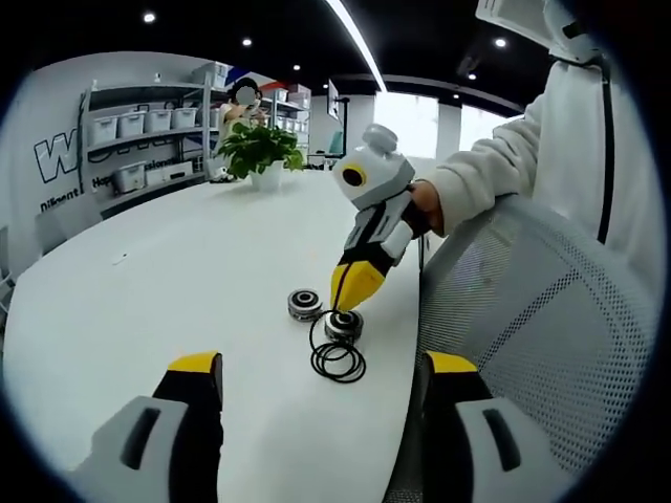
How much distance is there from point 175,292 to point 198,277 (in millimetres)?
51

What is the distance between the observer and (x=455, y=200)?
0.773ft

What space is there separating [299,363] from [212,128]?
108.92 inches

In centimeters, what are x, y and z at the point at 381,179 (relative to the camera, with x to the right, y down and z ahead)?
(4.9, -7.4, 20.5)

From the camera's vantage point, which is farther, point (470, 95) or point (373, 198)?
point (470, 95)

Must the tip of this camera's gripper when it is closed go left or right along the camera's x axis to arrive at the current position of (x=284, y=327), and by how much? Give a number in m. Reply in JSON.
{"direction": "left", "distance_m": 0.056}

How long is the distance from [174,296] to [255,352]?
0.173 meters

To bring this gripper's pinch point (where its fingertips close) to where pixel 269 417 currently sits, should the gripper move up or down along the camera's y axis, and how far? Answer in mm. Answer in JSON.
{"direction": "down", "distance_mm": 77}

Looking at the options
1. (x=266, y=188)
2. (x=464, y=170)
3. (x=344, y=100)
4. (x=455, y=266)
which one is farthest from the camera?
(x=344, y=100)

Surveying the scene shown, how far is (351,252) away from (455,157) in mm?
212

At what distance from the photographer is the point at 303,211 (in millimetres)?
615

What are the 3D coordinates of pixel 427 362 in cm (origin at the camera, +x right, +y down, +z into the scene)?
(4.9, 5.4, 9.5)

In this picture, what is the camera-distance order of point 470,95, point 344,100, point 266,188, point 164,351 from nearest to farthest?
1. point 164,351
2. point 266,188
3. point 344,100
4. point 470,95

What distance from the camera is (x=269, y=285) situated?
308mm

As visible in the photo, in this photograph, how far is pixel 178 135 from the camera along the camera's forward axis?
177.6 centimetres

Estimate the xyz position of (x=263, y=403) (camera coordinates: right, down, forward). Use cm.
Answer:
(-5.8, 12.9, 15.4)

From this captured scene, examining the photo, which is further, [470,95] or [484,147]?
[470,95]

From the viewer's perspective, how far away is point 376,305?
279 mm

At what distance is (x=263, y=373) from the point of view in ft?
0.599

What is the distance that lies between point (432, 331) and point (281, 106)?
416.1 cm

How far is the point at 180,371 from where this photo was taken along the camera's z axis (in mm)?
75

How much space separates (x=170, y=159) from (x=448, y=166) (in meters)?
3.061

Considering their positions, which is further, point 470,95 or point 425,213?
point 470,95

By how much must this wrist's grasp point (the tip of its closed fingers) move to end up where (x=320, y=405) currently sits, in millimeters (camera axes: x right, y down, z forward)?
(-13, 70, 43)

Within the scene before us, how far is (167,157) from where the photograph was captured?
2.019 m

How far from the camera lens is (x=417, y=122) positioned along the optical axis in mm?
4337

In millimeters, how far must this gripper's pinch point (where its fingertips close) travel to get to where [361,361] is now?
102
